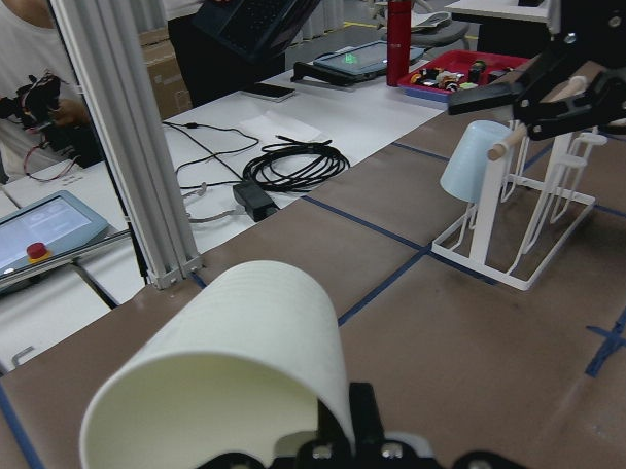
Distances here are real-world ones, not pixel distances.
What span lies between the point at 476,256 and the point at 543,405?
19.8 centimetres

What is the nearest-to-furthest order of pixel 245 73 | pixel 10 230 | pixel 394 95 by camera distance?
pixel 10 230 → pixel 394 95 → pixel 245 73

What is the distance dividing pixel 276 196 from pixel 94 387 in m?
0.512

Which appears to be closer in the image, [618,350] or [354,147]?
[618,350]

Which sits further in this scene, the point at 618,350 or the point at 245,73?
the point at 245,73

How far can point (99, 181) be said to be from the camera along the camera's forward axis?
1063 millimetres

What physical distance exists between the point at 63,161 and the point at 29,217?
11.82 inches

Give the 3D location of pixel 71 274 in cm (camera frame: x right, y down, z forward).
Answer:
(-40.4, 6.6, 79.9)

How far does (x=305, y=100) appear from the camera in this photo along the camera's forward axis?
1.339 metres

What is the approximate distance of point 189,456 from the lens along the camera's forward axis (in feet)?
0.537

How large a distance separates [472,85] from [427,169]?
51.2 centimetres

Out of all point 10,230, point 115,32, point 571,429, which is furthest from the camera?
point 10,230

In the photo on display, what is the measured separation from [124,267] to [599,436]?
2.299ft

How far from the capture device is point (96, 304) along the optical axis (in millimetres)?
732

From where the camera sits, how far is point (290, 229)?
0.721 metres

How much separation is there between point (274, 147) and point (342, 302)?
60.3 centimetres

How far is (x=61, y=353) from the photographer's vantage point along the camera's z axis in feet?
1.832

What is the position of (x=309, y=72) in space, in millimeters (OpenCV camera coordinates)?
(-11, -491, 1454)

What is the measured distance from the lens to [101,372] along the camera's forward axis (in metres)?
0.531

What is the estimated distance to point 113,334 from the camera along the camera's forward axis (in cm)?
57.4

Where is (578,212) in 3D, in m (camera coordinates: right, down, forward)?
(0.384, -0.032, 0.690)

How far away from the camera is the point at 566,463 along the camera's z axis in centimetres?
40.6

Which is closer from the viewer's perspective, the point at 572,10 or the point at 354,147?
the point at 572,10
